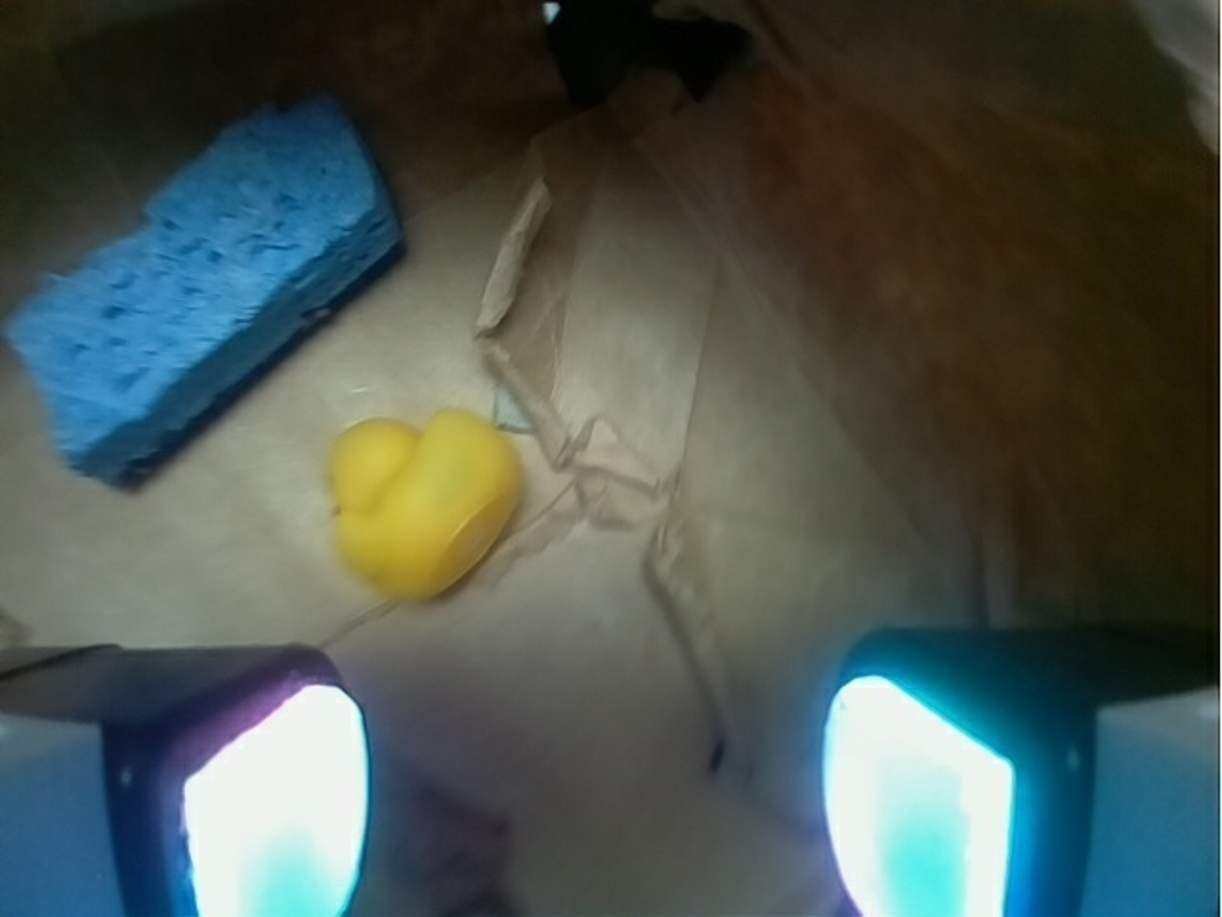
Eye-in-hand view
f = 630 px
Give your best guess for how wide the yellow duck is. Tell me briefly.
I'd put it at 2.8 cm.
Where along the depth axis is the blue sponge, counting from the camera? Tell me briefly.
Approximately 9.8 cm.
